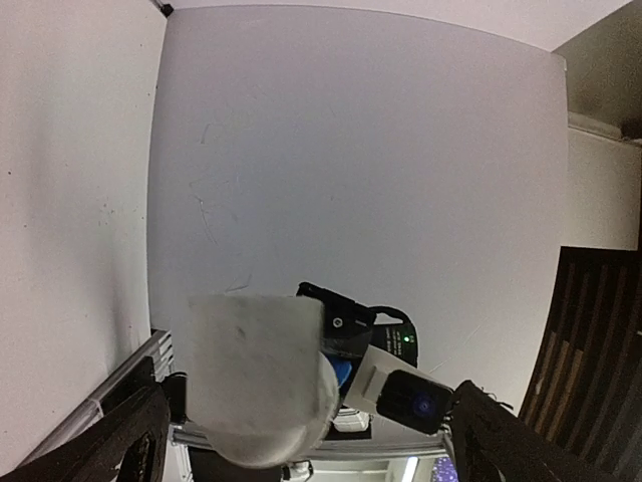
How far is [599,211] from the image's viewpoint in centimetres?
121.5

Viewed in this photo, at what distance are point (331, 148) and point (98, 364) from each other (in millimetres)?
594

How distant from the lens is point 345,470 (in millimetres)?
4112

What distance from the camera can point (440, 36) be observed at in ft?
2.109

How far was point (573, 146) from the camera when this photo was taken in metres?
1.180

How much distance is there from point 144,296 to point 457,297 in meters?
0.682

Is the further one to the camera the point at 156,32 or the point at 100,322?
the point at 156,32

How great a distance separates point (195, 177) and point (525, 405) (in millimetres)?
2705

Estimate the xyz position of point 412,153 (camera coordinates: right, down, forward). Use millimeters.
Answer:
(208, -169, 674)

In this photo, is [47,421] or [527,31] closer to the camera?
[47,421]

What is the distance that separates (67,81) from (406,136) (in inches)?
24.32

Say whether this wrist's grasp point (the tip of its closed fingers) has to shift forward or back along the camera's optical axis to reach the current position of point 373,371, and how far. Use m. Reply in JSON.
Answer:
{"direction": "forward", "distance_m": 0.136}

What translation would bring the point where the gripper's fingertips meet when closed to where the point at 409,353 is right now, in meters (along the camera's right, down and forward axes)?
(0.090, 0.059, 0.203)

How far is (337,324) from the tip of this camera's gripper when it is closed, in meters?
0.128

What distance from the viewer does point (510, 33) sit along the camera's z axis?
0.615 m

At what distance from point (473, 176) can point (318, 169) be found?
1.110ft

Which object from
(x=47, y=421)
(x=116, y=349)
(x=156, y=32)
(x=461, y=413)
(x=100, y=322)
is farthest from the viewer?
(x=156, y=32)

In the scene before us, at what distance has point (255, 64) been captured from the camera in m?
0.652

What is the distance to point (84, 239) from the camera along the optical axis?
0.441 meters

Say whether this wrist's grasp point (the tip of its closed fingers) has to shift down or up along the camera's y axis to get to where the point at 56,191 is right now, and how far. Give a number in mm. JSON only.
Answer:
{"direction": "up", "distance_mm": 110}

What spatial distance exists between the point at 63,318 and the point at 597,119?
6.475ft

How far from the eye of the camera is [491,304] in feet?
2.336

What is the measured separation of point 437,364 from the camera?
729mm

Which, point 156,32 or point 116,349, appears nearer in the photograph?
point 116,349

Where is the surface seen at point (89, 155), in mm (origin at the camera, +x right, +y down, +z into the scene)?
(-338, -121, 433)

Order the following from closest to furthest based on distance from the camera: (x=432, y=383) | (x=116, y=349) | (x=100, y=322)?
1. (x=432, y=383)
2. (x=100, y=322)
3. (x=116, y=349)

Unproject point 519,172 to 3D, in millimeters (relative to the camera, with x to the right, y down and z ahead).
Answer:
(473, -143, 676)
